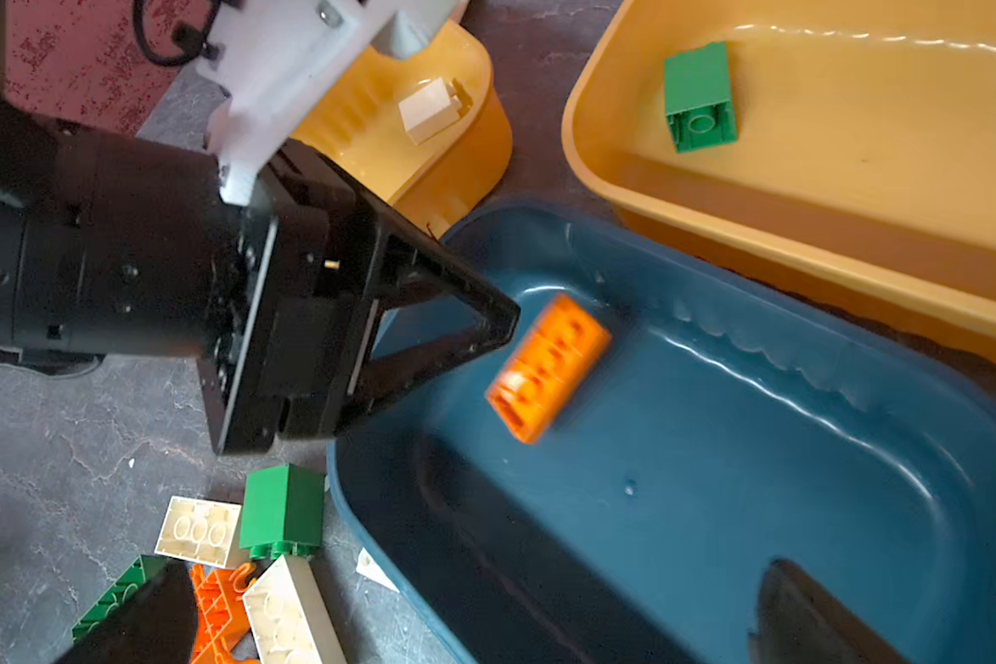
> After trading the spots of the white block @ 301,658 and the green brick @ 698,92, which way would the white block @ 301,658 have moved in the picture, right or left?
Right.
> Is the list [the white block @ 301,658, the orange brick @ 562,346] already sorted by image x from smallest to largest, with x growing rightward?
Yes.
> In normalised coordinates running from -1 at the left edge to +1 at the right edge, is the green brick @ 698,92's horizontal coordinate negative or positive?
Positive.
> Suppose you tipped the photo onto its side so its top edge faced right. Which of the orange brick @ 562,346 or the green brick @ 698,92 would sit nearer the right edge?
The green brick.
